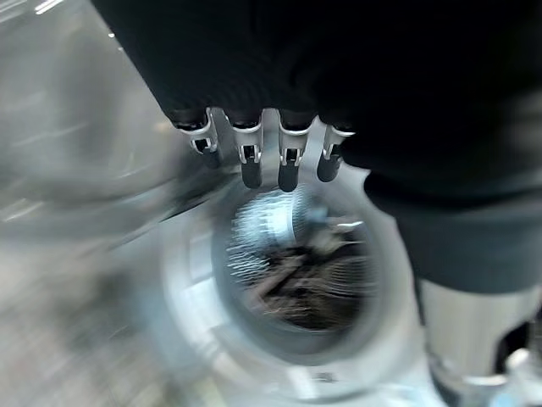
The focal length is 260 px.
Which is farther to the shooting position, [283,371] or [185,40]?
[283,371]

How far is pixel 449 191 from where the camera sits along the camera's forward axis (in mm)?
62

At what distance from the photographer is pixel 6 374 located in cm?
39.8

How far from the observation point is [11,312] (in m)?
0.427

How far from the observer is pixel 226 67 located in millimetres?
64

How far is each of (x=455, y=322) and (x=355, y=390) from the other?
1.274 ft

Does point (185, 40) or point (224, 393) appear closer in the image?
point (185, 40)

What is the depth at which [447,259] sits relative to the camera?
79 millimetres

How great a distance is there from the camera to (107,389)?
19.20 inches

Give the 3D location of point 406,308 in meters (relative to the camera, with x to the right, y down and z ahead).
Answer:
(0.169, 0.116, 0.348)

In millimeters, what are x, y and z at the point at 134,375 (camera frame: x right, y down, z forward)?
(-282, 307, 524)

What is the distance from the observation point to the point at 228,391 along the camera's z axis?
549 mm

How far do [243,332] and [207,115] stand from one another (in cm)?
47.3

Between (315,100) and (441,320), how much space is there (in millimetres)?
94

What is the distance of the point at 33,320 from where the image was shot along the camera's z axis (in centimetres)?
44.4

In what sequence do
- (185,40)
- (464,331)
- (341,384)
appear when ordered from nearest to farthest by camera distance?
(185,40) < (464,331) < (341,384)

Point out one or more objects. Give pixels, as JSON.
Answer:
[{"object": "drum", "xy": [296, 279]}]

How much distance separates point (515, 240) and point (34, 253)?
0.646 m
